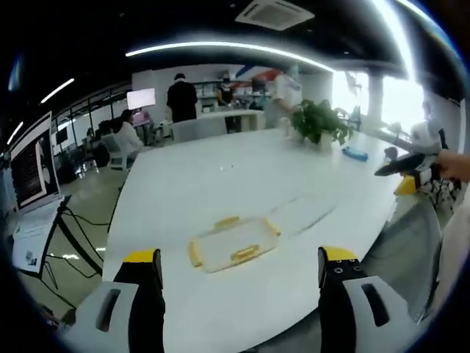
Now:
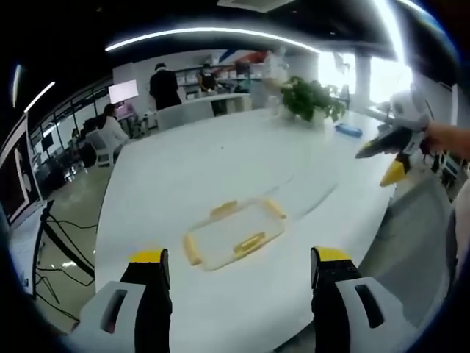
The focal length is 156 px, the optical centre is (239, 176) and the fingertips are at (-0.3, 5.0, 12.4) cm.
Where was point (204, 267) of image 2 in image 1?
[204, 269]
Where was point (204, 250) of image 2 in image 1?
[205, 256]
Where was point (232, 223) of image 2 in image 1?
[232, 235]
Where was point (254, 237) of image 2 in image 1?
[249, 249]
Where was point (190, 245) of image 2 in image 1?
[193, 250]
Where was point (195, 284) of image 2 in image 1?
[195, 284]
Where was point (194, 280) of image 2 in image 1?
[195, 280]
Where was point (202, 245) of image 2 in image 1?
[204, 251]
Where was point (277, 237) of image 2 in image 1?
[271, 251]
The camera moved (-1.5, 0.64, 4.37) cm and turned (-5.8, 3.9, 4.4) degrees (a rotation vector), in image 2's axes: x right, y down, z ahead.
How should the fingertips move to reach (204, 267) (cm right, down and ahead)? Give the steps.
Same point in image 1: (204, 269)
Lens distortion: too large to triangulate
Depth ≈ 22.8 cm
Right of the camera ≈ -6.0 cm
Down from the camera ≈ 15.3 cm
Offset = (right, down, depth) - fingertips = (-6.0, 15.3, 22.8) - (-0.3, 5.0, 12.4) = (-5.7, 10.3, 10.4) cm
Would the fingertips close on that exact spot? no
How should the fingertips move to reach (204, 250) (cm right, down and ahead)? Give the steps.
Same point in image 1: (205, 256)
Lens distortion: too large to triangulate
Depth ≈ 25.5 cm
Right of the camera ≈ -6.4 cm
Down from the camera ≈ 13.4 cm
Offset = (right, down, depth) - fingertips = (-6.4, 13.4, 25.5) - (-0.3, 5.0, 12.4) = (-6.1, 8.4, 13.1) cm
Would the fingertips close on that exact spot? no
